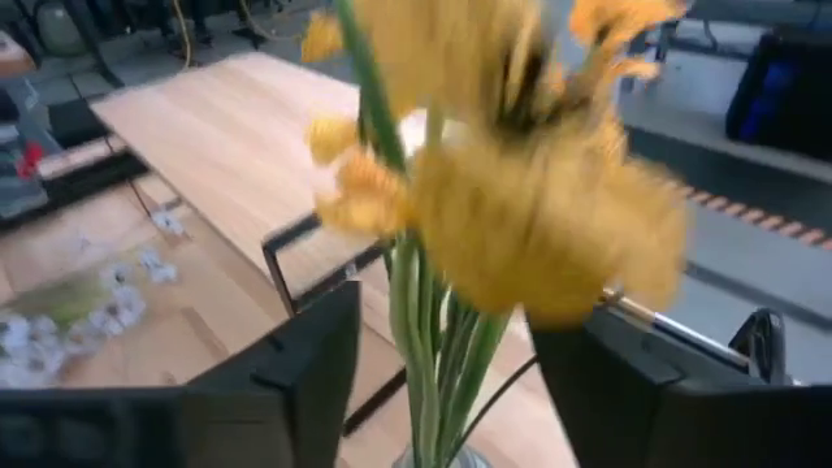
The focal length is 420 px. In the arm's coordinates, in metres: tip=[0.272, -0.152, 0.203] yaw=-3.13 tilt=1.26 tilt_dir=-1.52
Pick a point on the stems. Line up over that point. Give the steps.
Stems: at (429, 326)
Going straight down, the gripper lands at: (457, 330)
Error right in the image: about -0.008 m
Error up in the image: about 0.002 m
Image right, in the arm's axes = (cos(yaw), sin(yaw)) = (cos(-3.13), sin(-3.13)) = (-1.000, -0.012)
Image up, in the arm's axes = (-sin(yaw), cos(yaw)) = (0.012, -1.000)
Move = error right * image right + error up * image up = -0.008 * (-1.000, -0.012) + 0.002 * (0.012, -1.000) = (0.008, -0.002) m
Target = tip + move = (0.272, -0.152) + (0.008, -0.002) = (0.280, -0.154) m
Length of the move = sqrt(0.008^2 + (-0.002)^2) = 0.008 m
Lined up already (within 0.02 m)? 0.008 < 0.02, so yes
